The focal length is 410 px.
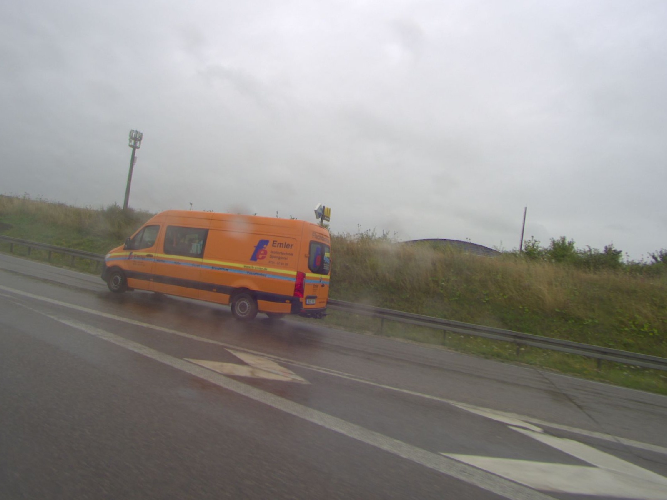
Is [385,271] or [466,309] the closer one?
[466,309]

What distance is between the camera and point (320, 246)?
380 inches

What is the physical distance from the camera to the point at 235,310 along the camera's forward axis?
10.1 metres

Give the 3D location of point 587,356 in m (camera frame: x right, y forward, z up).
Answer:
(8.12, 13.52, -3.31)

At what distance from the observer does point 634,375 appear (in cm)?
1100

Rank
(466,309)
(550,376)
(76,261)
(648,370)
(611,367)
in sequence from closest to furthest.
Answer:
(550,376) → (611,367) → (648,370) → (466,309) → (76,261)

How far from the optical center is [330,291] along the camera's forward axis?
384 inches

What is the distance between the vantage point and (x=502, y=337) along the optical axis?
11.8 meters

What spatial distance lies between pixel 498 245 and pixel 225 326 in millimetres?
23609

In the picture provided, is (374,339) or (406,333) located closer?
(374,339)

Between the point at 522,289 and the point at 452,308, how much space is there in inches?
121

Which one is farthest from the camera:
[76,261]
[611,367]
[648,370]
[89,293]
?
[76,261]

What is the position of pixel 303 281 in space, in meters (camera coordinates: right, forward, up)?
(-0.71, 9.61, -0.72)

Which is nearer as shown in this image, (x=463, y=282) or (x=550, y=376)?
(x=550, y=376)

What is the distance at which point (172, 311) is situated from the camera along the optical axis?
10.4 metres

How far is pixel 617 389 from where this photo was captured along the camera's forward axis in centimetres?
876

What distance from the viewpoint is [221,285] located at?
404 inches

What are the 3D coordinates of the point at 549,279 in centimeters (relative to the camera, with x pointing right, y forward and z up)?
(873, 1708, -117)

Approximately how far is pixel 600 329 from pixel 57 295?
1685cm

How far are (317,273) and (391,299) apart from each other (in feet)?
25.8

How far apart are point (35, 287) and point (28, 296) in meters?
1.95

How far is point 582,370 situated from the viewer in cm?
1105

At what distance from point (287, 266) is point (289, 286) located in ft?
1.50
